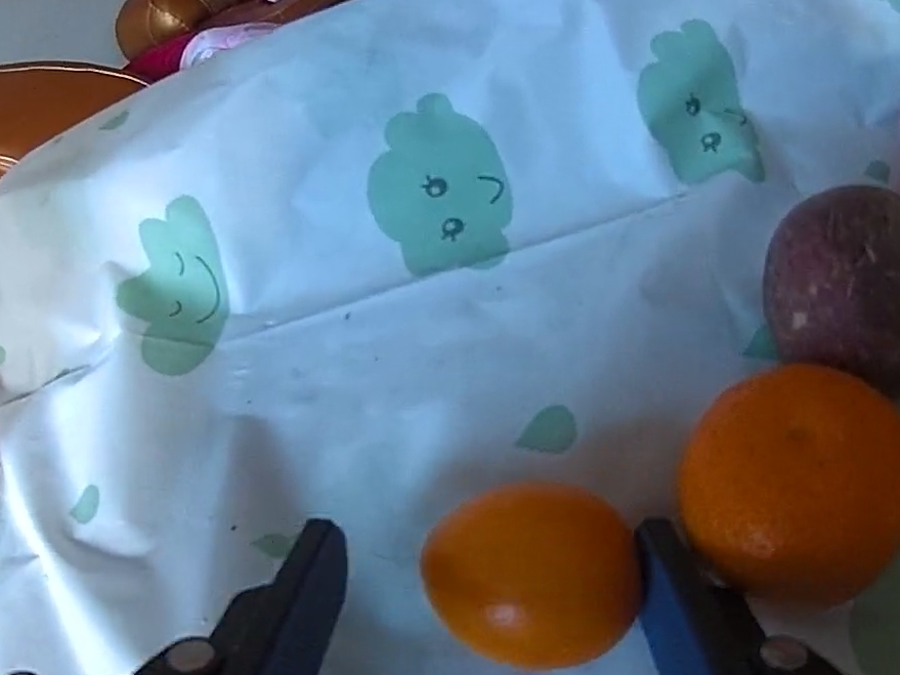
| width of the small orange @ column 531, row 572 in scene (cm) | 3.9 |
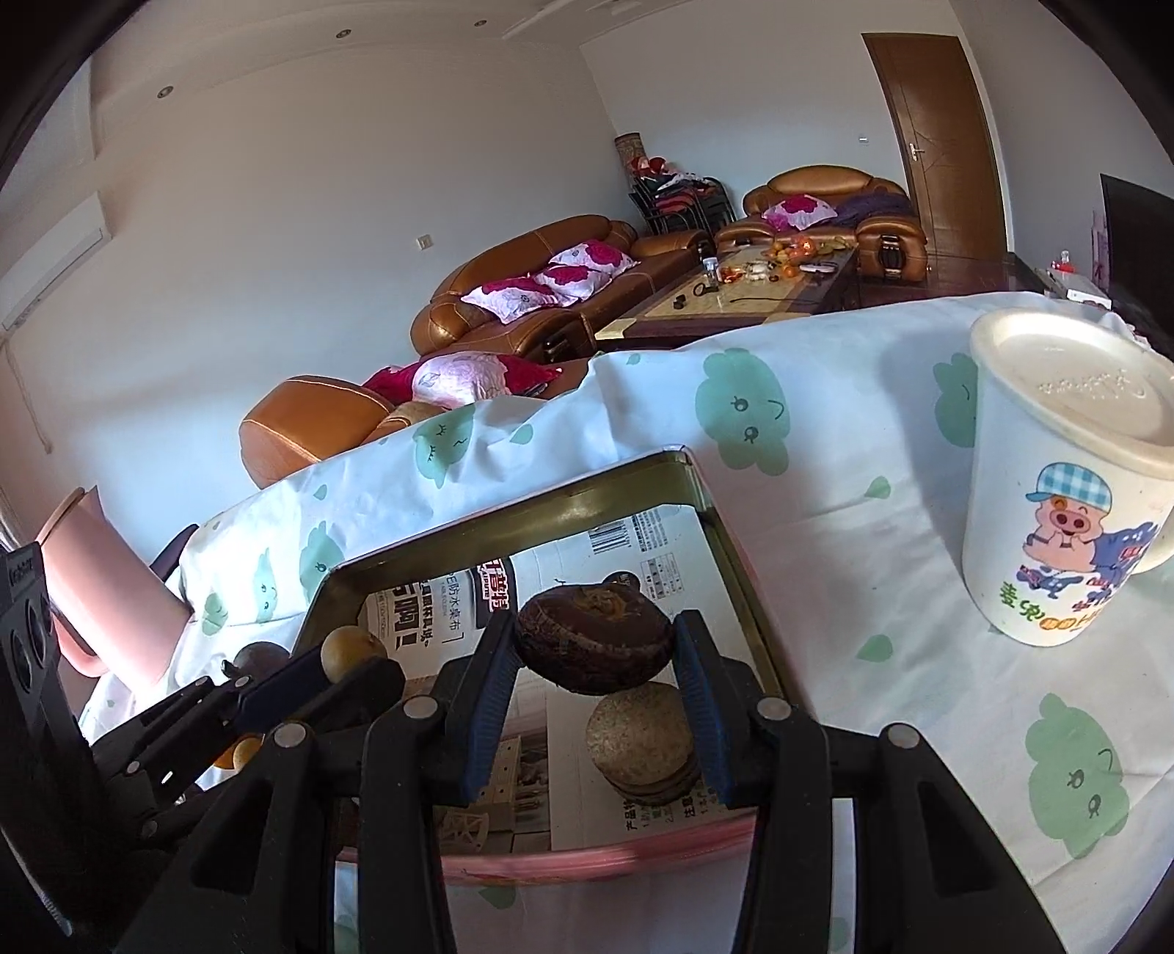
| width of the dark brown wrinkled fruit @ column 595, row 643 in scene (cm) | 4.0 |
